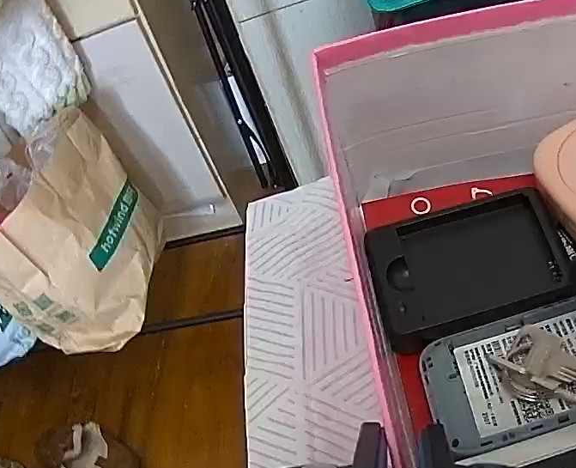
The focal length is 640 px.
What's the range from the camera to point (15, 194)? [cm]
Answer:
It's about 98.9 cm away.
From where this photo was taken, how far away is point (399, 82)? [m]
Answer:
Roughly 0.300 m from the viewpoint.
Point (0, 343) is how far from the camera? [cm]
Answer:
Roughly 108.5 cm.
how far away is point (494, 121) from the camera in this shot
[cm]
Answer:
Estimated at 31.3 cm.
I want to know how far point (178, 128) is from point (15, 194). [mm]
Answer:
approx 368 mm
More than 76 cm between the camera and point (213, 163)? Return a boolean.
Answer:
True
